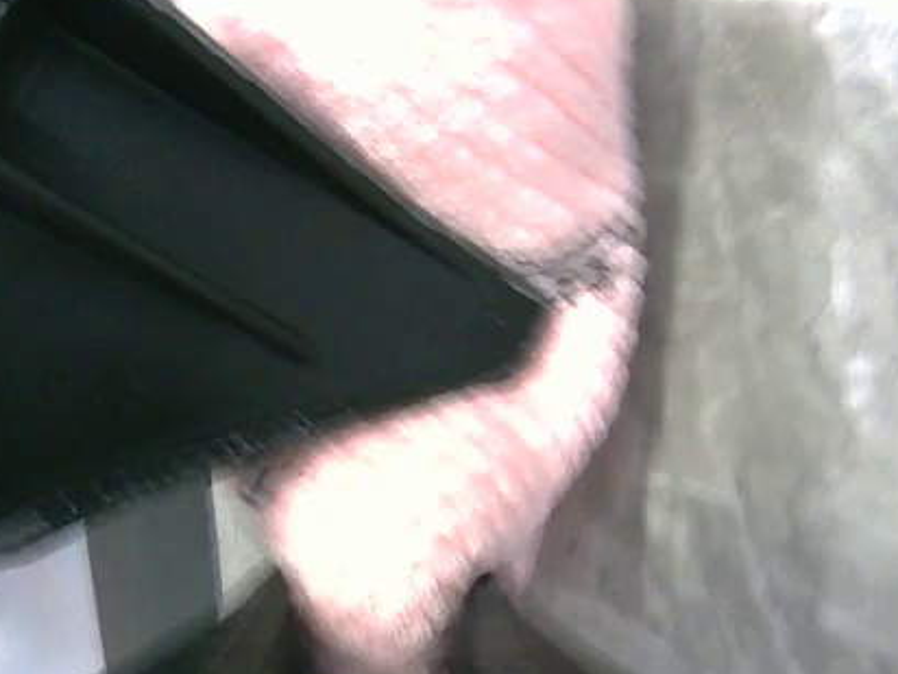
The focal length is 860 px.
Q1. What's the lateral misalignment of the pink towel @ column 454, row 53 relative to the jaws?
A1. 1.0 cm to the right.

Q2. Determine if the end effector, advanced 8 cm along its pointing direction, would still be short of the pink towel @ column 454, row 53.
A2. No.

